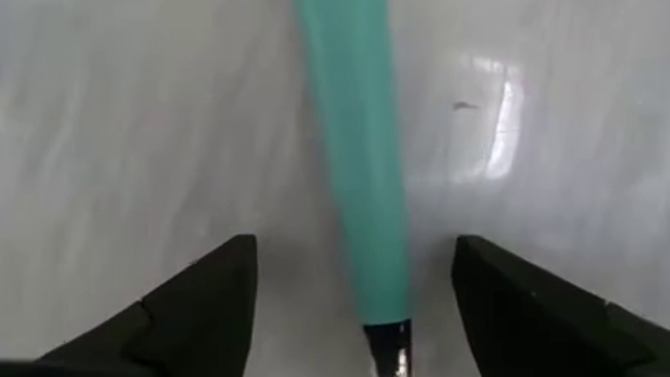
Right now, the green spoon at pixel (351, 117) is 3.0 centimeters from the gripper tips.
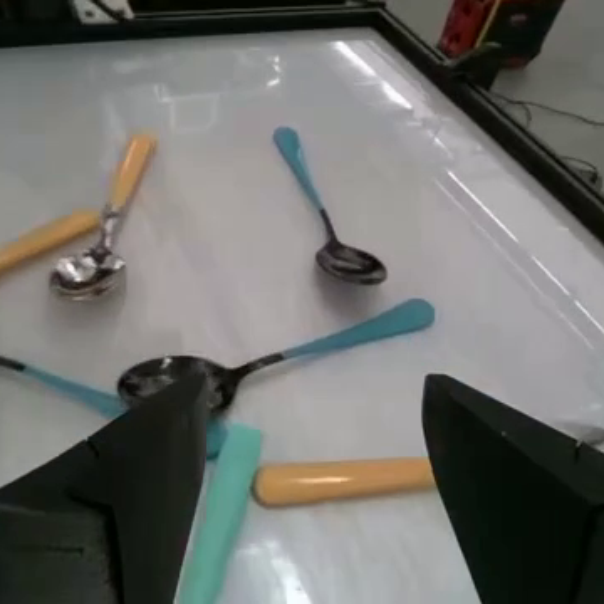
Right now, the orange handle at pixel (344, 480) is 17.6 centimeters from the gripper tips.
